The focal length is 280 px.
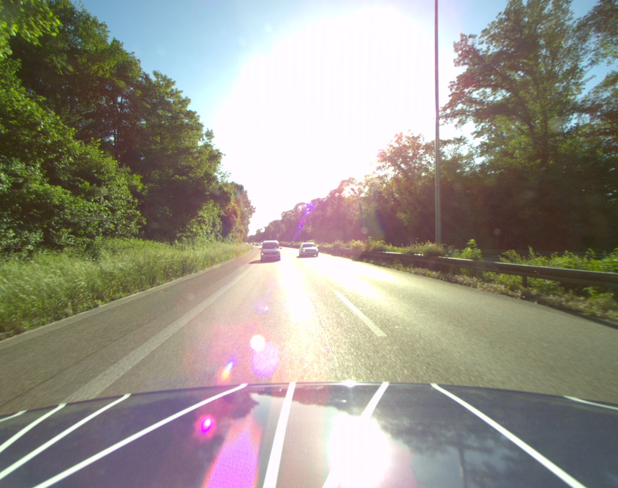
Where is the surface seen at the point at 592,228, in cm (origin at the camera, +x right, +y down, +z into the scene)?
(2230, -124, 2322)

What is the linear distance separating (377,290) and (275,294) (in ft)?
11.3

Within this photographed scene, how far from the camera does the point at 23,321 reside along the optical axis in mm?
5133

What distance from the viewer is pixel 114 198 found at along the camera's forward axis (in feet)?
44.2

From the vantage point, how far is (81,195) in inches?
443

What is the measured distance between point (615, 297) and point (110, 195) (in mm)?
17563

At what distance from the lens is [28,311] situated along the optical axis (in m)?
5.38

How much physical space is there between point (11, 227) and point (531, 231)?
36004 millimetres

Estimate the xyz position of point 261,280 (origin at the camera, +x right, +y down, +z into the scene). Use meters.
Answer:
(-2.16, 1.64, 12.17)

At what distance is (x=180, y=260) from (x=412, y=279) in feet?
35.7

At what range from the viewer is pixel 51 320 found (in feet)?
18.9

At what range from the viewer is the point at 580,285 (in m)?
6.13

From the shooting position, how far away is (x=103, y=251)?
11633 millimetres

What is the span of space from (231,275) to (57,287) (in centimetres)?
859

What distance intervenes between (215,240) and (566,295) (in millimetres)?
36614

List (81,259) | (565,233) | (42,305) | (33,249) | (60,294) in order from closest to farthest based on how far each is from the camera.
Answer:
(42,305) < (60,294) < (33,249) < (81,259) < (565,233)

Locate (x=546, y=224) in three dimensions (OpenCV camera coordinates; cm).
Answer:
(2166, -173, 2668)

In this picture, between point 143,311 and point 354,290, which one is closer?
point 143,311

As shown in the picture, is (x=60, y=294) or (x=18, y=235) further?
(x=18, y=235)

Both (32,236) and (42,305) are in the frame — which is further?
(32,236)

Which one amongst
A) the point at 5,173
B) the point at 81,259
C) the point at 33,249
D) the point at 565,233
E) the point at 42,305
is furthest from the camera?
the point at 565,233

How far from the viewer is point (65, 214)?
10000 millimetres

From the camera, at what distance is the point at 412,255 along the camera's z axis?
14024 millimetres
